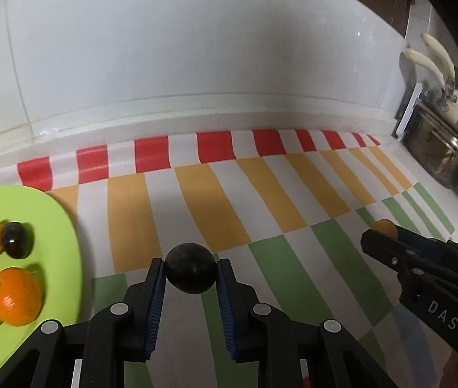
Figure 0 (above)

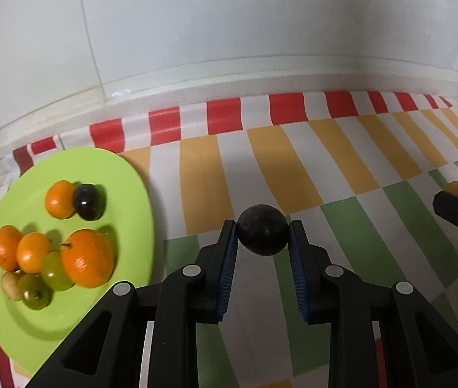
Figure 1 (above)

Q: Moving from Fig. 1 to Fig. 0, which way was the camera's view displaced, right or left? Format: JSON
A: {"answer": "right"}
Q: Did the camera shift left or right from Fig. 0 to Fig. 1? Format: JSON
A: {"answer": "left"}
